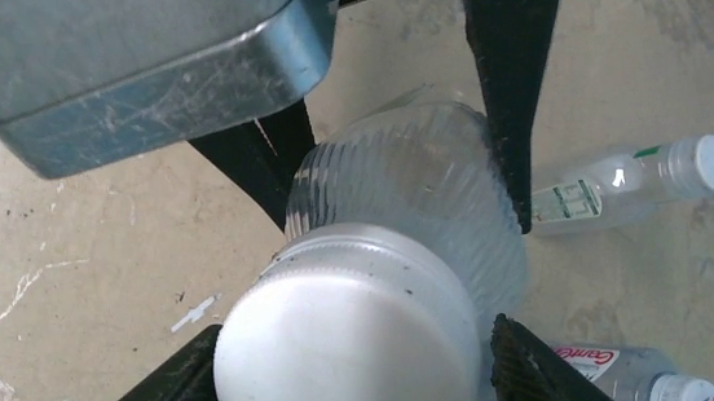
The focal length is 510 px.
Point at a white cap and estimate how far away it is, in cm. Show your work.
Location: (348, 355)
Endpoints: (215, 357), (479, 357)
Apparent size = 479 - 215 = 264 px
Physical size ~ 3.8 cm
Depth = focal length * physical size / apparent size = 510 * 3.8 / 264 = 7.3 cm
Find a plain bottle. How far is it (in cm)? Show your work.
Location: (612, 189)
Endpoints: (622, 147), (639, 218)
Apparent size = sqrt((639 - 622)**2 + (218 - 147)**2) = 73 px
Physical size ~ 5.4 cm
Depth = focal length * physical size / apparent size = 510 * 5.4 / 73 = 37.7 cm
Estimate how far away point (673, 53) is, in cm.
58.9
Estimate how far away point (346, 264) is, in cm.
6.8
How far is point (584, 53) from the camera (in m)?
0.527
